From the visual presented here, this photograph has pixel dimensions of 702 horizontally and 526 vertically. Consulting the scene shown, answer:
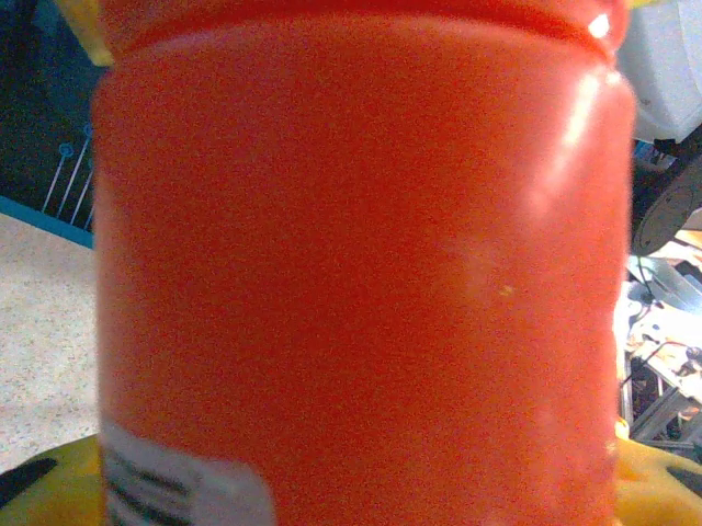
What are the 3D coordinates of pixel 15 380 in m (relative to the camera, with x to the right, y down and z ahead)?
(-0.274, 0.097, 0.345)

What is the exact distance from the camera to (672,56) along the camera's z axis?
0.256 meters

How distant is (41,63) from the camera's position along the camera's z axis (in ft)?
1.685

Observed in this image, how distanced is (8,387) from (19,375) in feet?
0.048

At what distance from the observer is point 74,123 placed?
54.5cm

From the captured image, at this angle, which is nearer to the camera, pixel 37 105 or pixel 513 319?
pixel 513 319

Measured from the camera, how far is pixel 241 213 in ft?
0.158

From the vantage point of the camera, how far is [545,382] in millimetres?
52

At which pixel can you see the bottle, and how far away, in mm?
(362, 274), 47 mm

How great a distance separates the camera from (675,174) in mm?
288

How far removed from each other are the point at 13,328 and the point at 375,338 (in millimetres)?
464

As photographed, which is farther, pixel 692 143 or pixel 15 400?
pixel 15 400

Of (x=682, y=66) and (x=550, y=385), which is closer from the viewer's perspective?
(x=550, y=385)

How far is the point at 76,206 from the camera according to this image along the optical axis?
586 mm

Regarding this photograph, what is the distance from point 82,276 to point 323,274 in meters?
0.552

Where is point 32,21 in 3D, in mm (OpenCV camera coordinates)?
(-373, -283, 496)

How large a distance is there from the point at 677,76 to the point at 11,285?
1.936ft

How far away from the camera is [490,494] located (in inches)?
1.97
